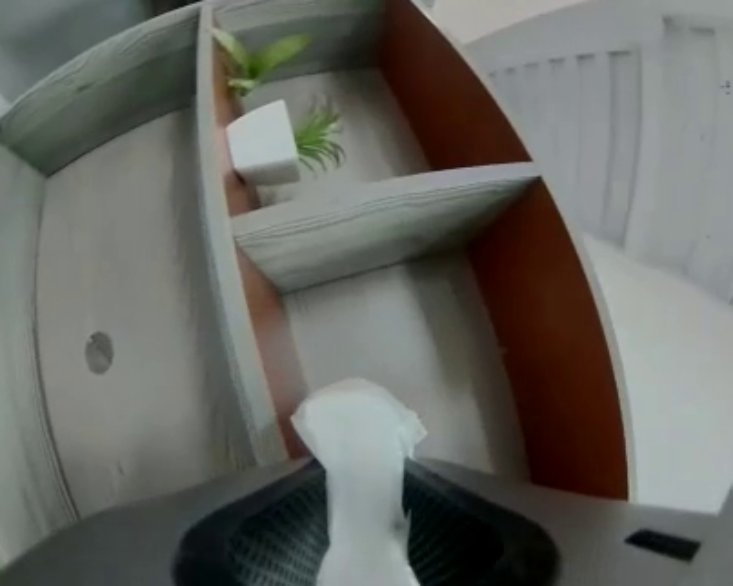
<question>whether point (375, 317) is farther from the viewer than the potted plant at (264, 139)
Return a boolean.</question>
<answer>True</answer>
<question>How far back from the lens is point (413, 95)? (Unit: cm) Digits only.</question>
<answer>29.5</answer>
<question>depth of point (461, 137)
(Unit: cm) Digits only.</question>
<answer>24.3</answer>
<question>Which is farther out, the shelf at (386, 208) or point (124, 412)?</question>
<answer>point (124, 412)</answer>
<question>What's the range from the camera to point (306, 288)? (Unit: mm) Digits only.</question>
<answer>268</answer>
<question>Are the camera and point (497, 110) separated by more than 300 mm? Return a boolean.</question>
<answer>False</answer>
